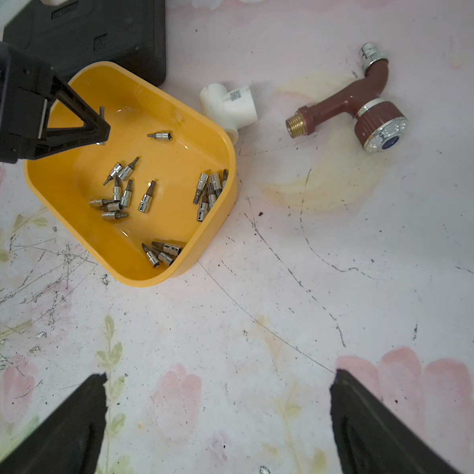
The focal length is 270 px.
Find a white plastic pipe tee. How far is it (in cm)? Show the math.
Position in the image: (228, 108)
Edge pixels: (210, 84), (250, 124)
Apparent span = sqrt((250 - 210)^2 + (124 - 84)^2) = 57 px
Actual span ≈ 6.0 cm
Distance from the camera = focal length * actual span / apparent span = 270 * 6.0 / 57 = 28.4 cm
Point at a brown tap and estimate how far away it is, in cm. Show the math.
Position in the image: (382, 123)
Edge pixels: (336, 92), (389, 147)
Apparent span = sqrt((389 - 336)^2 + (147 - 92)^2) = 76 px
Actual span ≈ 7.1 cm
Distance from the camera = focal length * actual span / apparent span = 270 * 7.1 / 76 = 25.2 cm
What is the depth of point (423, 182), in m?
0.249
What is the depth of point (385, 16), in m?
0.288
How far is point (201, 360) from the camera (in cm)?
27.7
